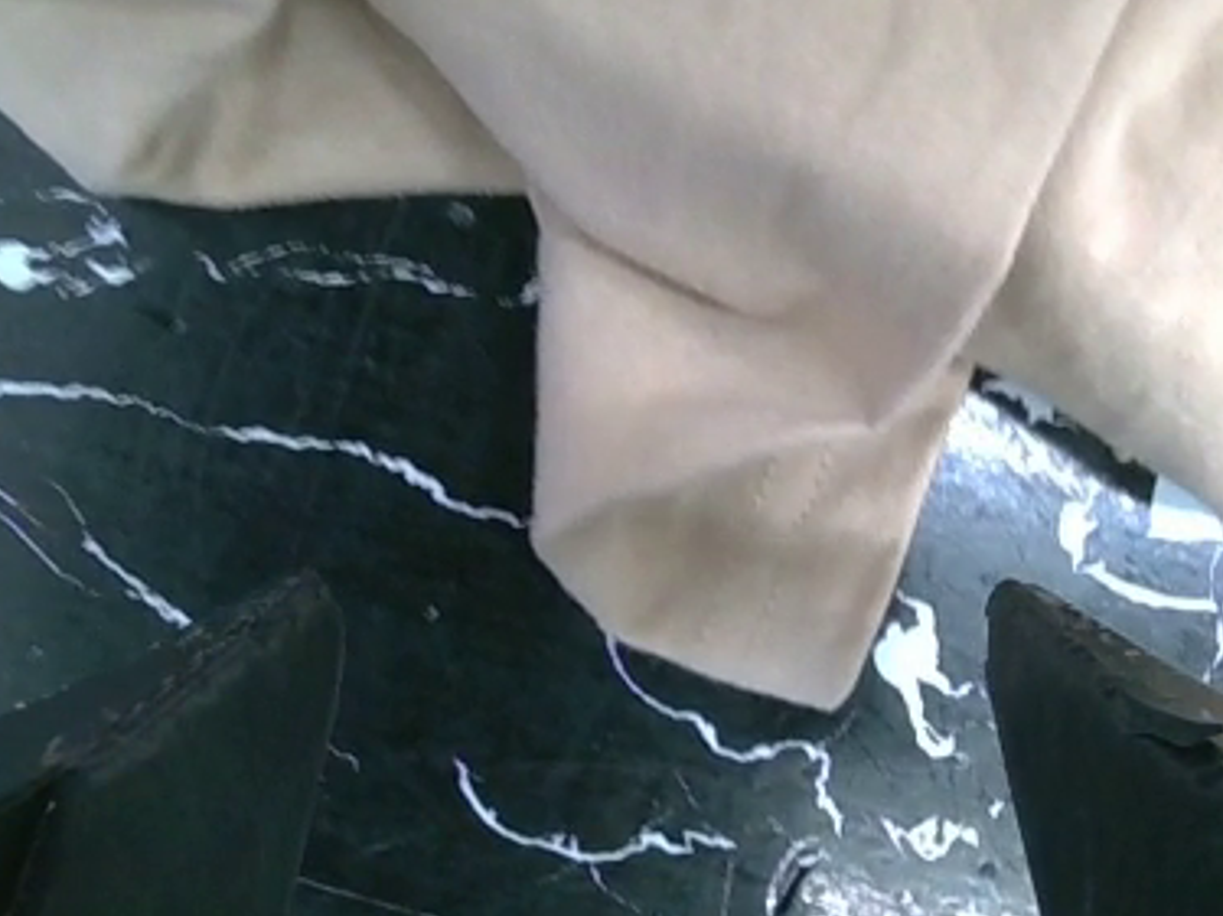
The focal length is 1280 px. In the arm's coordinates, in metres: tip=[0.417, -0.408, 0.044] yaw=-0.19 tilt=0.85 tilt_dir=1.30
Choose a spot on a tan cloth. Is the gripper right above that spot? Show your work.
Tan cloth: pixel (1208, 40)
Where the gripper would land: (657, 587)
Error right in the picture ≈ 0.054 m
Error up in the picture ≈ 0.063 m
Picture right, in the arm's axes = (cos(yaw), sin(yaw)) = (cos(-0.19), sin(-0.19)) = (0.982, -0.189)
Picture up, in the arm's axes = (-sin(yaw), cos(yaw)) = (0.189, 0.982)
Move = error right * picture right + error up * picture up = 0.054 * (0.982, -0.189) + 0.063 * (0.189, 0.982) = (0.065, 0.052) m
New position = tip + move = (0.417, -0.408) + (0.065, 0.052) = (0.482, -0.356) m
Distance to move = sqrt(0.065^2 + 0.052^2) = 0.083 m
Lined up (within 0.02 m)? 0.083 >= 0.02, so no
